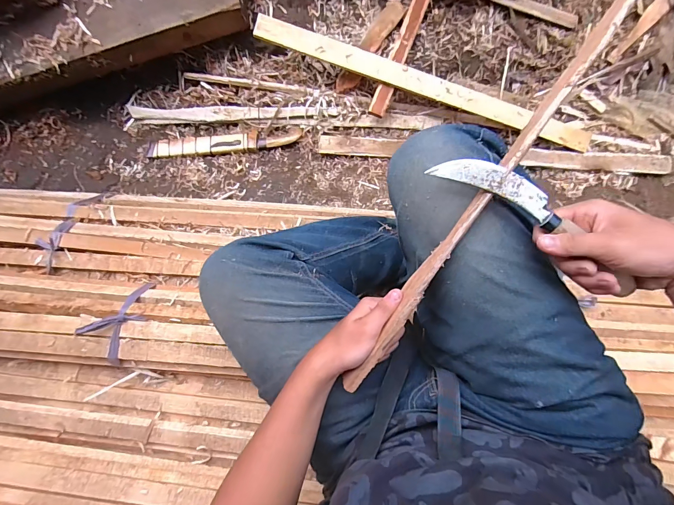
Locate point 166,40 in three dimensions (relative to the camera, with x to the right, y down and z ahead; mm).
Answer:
(-463, -577, 915)

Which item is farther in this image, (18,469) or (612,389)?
(18,469)

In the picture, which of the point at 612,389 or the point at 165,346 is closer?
the point at 612,389

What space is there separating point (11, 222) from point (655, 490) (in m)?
1.117

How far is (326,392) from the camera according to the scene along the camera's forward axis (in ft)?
1.222

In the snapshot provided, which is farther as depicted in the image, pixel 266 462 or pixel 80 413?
pixel 80 413

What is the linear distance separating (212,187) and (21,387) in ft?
2.037

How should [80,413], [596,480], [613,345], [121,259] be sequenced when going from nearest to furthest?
[596,480], [613,345], [80,413], [121,259]

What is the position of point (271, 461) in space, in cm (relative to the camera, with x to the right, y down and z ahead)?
(-6.5, 20.8, 33.5)

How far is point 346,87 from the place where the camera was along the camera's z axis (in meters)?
0.972

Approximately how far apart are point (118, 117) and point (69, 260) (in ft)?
1.979

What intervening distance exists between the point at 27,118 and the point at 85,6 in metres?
0.410

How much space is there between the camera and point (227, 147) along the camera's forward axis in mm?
1022

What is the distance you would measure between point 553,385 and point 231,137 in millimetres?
996

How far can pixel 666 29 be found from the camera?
2.903ft

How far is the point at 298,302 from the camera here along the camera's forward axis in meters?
0.424

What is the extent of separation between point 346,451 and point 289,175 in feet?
2.551

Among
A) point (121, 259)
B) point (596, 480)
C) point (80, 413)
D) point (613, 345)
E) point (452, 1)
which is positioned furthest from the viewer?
point (452, 1)

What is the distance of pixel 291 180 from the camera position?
0.999 m

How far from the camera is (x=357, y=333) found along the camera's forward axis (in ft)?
1.169

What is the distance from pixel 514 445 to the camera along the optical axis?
1.026 ft

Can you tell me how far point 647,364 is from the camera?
512 mm

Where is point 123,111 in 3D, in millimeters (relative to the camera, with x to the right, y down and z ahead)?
(-678, -447, 1069)
